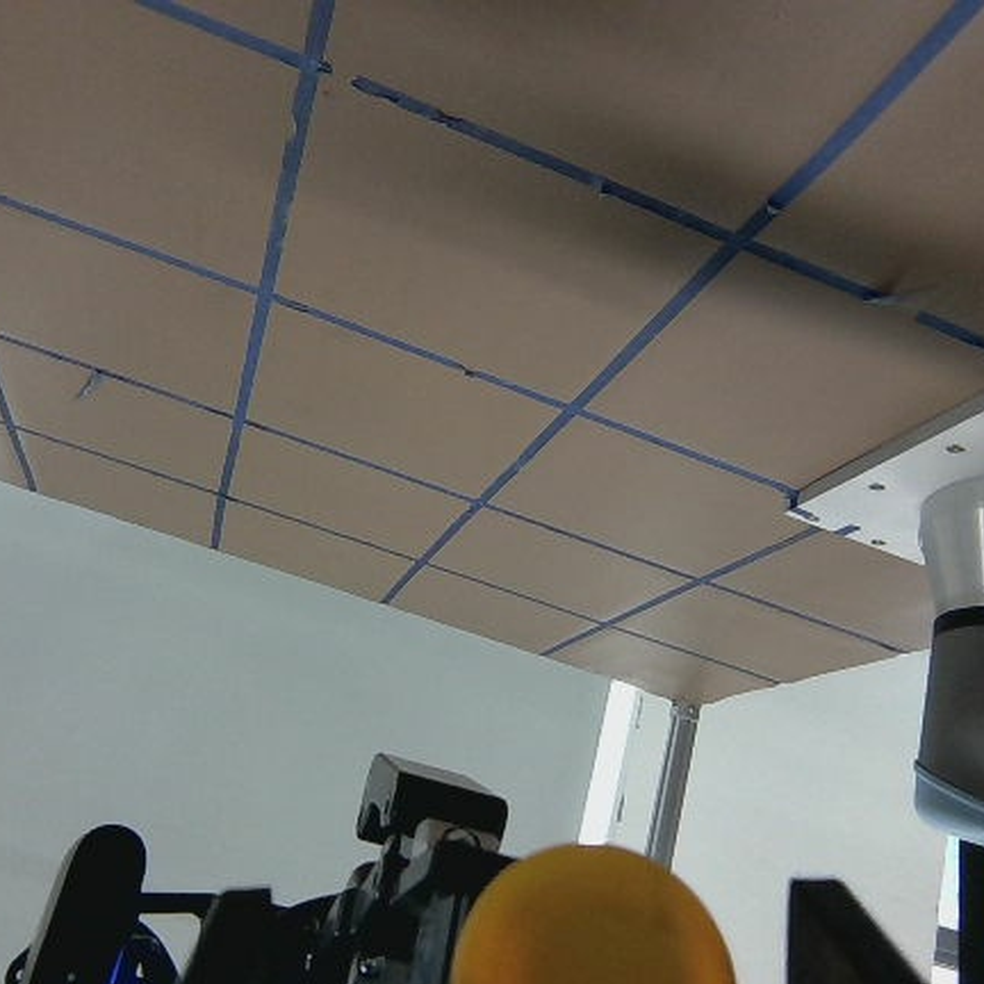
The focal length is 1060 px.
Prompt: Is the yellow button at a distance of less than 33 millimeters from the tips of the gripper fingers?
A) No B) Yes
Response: B

